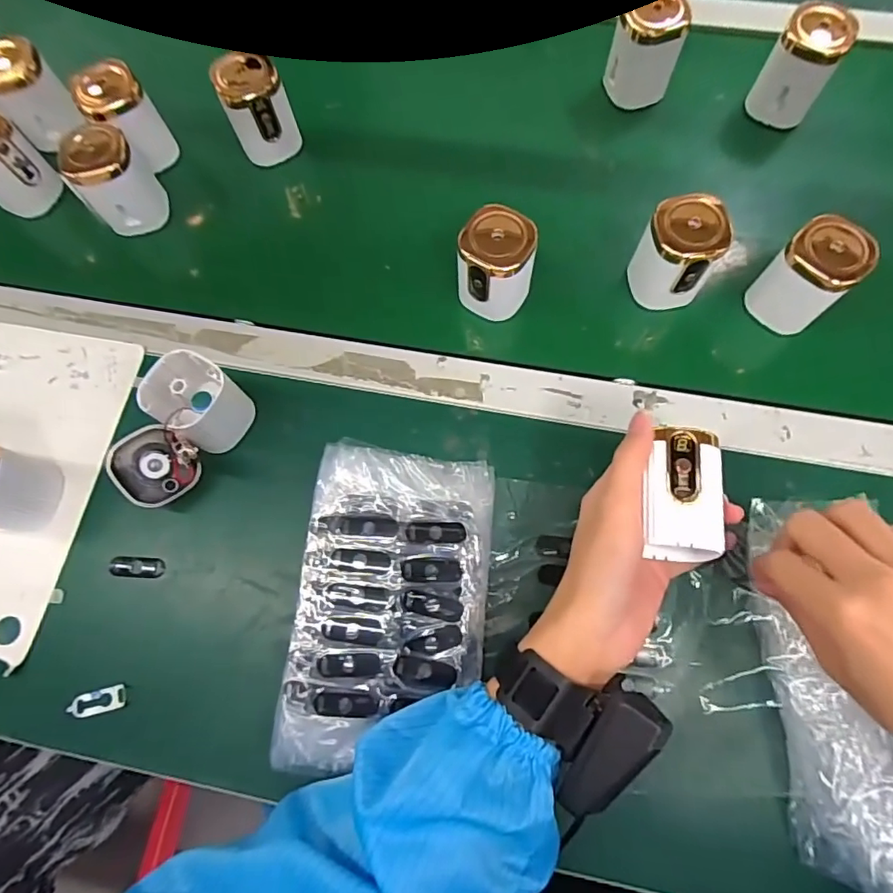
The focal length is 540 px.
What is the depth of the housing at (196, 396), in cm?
40.4
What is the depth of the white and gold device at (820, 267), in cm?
41.9
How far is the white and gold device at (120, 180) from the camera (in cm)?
47.1
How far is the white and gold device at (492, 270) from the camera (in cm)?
42.6
